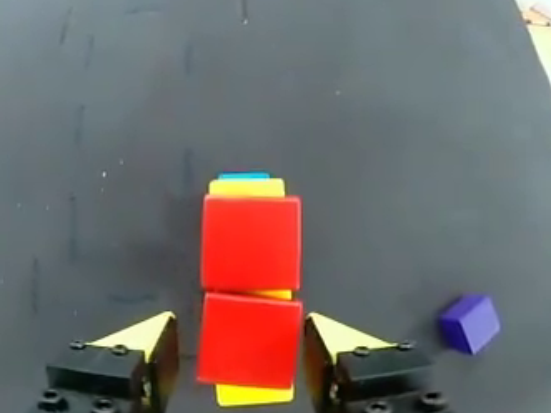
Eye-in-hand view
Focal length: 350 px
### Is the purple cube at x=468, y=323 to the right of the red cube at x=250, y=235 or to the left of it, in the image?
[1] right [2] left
[1]

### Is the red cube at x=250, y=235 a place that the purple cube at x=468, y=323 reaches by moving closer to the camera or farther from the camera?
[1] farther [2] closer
[2]

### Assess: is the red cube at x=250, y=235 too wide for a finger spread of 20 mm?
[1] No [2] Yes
[2]

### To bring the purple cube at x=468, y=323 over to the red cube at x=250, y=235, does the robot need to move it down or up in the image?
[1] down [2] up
[2]

